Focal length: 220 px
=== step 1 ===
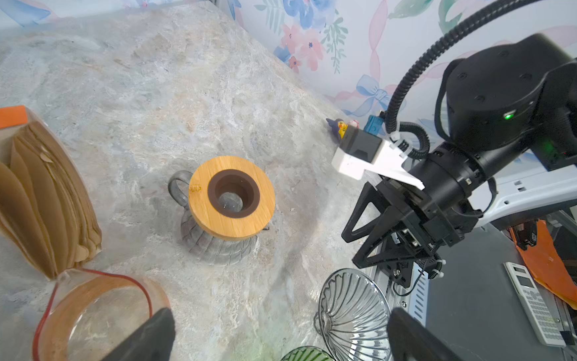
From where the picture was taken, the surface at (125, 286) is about 25.6 centimetres away.
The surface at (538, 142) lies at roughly 21.6 centimetres from the camera.
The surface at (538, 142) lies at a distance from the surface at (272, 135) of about 39.0 centimetres.
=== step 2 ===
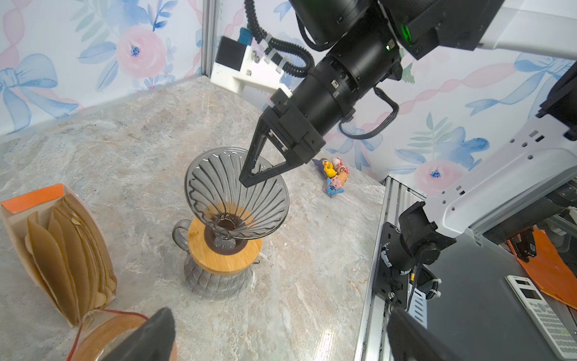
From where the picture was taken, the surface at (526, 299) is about 54.8 centimetres away.
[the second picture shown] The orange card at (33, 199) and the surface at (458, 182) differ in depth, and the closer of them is the orange card at (33, 199).
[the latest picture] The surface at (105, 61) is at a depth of 53.2 centimetres.
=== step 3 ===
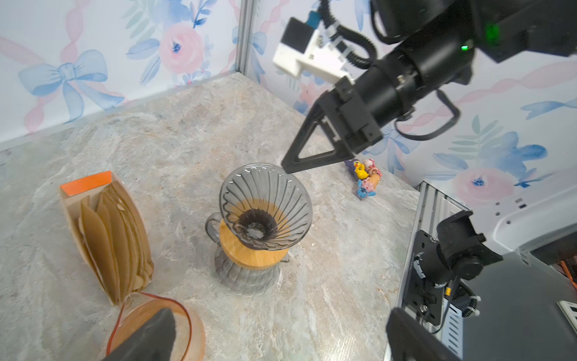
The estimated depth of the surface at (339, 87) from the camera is 21.1 centimetres.
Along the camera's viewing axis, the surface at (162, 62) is 59.8 centimetres out.
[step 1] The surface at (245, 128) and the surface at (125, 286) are 32.3 centimetres apart.
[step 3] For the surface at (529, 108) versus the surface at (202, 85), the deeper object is the surface at (202, 85).
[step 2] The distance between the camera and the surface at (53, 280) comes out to 23.9 centimetres.
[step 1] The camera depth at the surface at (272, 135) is 49.2 centimetres.
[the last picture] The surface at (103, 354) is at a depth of 25.7 centimetres.
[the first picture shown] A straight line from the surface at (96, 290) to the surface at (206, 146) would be 25.0 centimetres long.
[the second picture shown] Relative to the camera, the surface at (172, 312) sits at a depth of 31.3 centimetres.
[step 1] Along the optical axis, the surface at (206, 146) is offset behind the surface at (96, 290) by 17.4 centimetres.
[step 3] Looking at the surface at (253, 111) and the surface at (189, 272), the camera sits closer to the surface at (189, 272).
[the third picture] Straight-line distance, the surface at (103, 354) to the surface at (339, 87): 39.4 centimetres.
